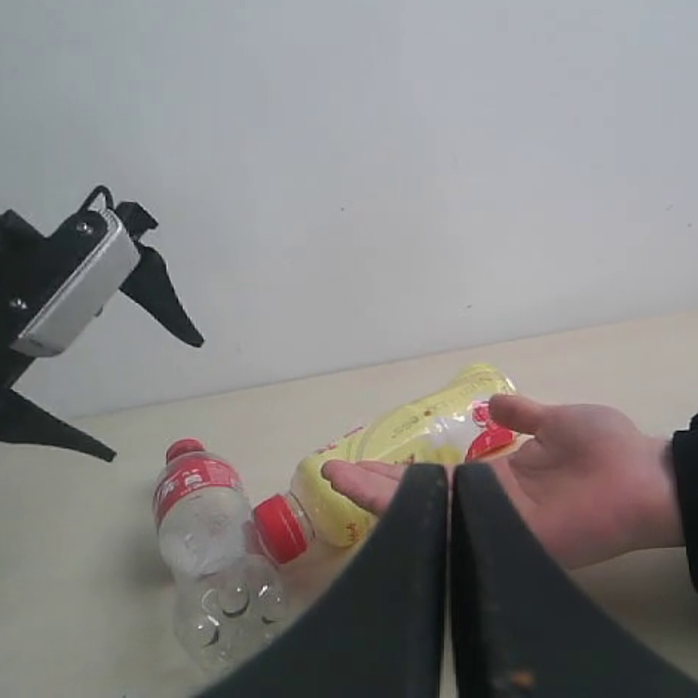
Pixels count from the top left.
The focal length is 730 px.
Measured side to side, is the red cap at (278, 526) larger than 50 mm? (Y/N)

N

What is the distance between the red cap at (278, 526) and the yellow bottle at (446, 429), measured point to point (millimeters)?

125 mm

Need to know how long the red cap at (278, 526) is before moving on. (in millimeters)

40 mm

